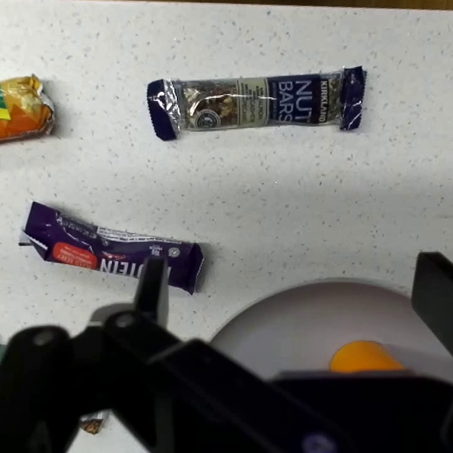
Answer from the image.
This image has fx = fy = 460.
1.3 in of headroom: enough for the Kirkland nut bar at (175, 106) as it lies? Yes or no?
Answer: yes
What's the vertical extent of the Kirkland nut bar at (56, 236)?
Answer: 1.2 in
